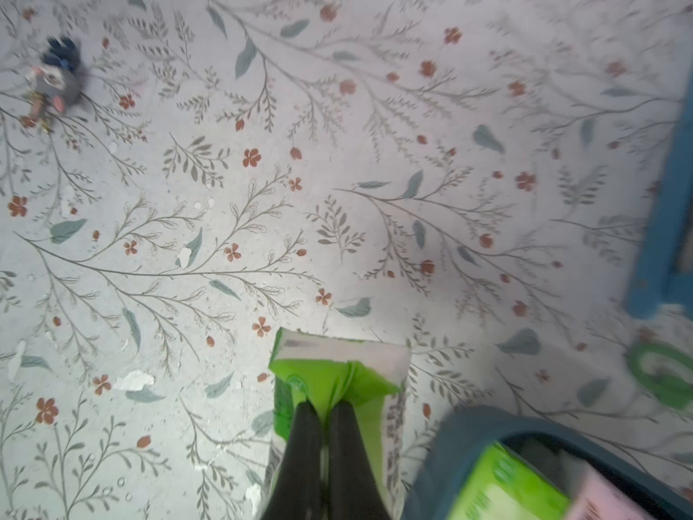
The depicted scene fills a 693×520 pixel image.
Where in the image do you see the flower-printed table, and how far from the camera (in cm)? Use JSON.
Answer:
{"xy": [181, 202], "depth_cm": 24.1}

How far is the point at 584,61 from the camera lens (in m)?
0.282

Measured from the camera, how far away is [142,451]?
0.697 feet

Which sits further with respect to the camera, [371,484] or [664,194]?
[664,194]

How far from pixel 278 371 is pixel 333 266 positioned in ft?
0.463

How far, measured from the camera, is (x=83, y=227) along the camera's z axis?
0.233m

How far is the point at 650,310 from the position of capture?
0.233m

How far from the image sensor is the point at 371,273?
244mm

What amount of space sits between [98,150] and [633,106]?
1.568 ft

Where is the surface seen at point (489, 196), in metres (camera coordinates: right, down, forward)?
(0.120, -0.051, 0.259)

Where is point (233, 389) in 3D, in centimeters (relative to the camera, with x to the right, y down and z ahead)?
(-8.9, 9.4, 22.3)

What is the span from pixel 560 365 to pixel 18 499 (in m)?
0.424

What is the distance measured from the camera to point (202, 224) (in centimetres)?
24.0

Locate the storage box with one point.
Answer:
(458,435)

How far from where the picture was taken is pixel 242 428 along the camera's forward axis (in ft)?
0.721

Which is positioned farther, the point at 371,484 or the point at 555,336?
the point at 555,336

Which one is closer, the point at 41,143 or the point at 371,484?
the point at 371,484

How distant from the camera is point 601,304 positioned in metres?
0.251

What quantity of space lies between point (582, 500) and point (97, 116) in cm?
43.9
